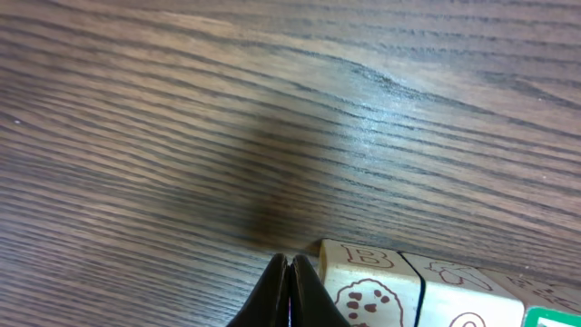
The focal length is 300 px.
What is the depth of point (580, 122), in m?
0.114
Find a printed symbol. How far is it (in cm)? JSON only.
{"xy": [455, 273], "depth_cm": 10.4}
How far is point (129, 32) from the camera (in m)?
0.125
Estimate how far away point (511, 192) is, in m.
0.116
